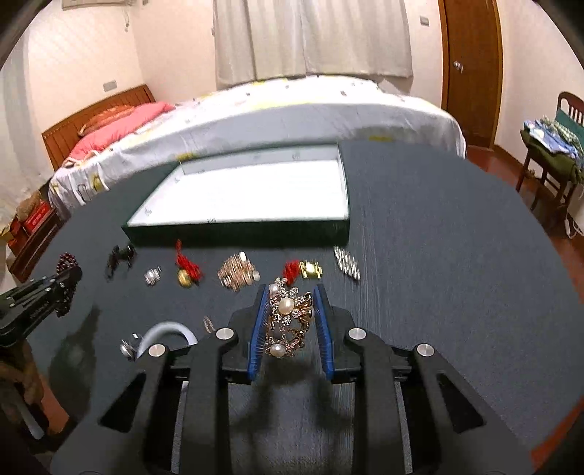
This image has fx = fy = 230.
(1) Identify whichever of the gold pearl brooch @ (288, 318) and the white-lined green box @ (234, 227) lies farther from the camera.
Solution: The white-lined green box
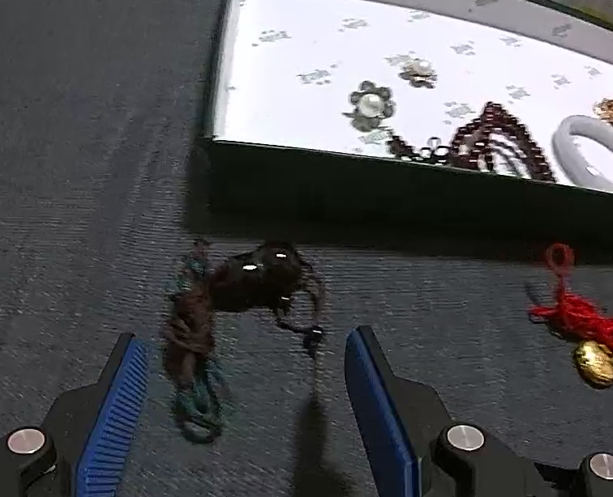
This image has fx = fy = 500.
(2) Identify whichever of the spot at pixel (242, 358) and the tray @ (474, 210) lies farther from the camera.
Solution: The tray @ (474, 210)
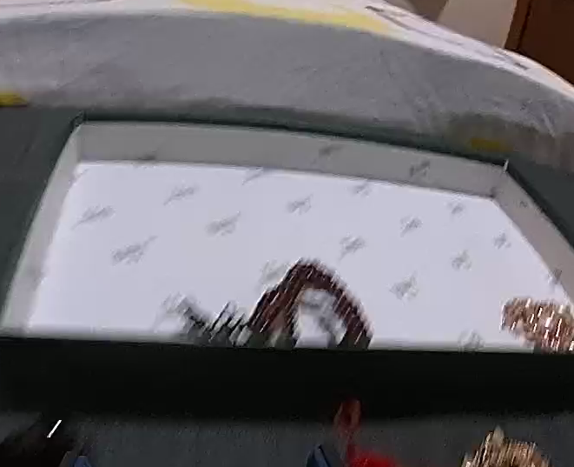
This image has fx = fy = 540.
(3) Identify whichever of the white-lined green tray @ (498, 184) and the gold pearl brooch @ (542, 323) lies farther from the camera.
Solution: The white-lined green tray
